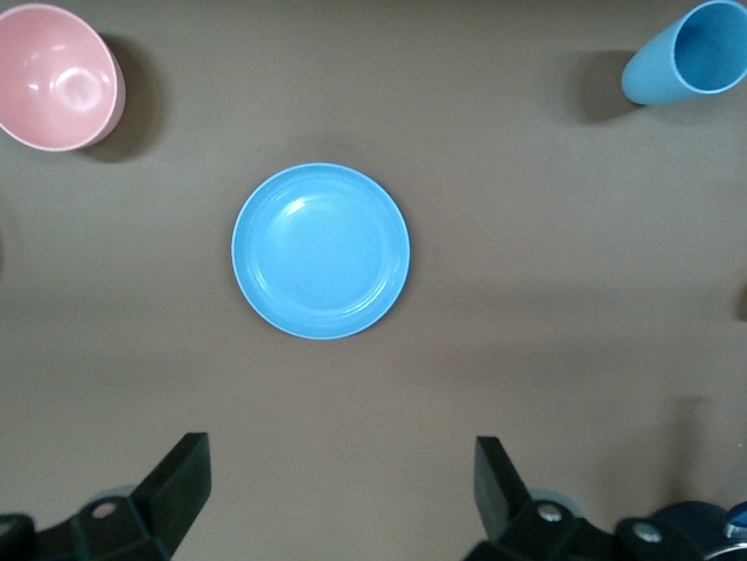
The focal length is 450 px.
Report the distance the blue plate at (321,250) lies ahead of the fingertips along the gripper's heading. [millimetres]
373
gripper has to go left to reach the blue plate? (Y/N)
Y.
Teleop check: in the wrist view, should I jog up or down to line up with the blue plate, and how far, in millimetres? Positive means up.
+54
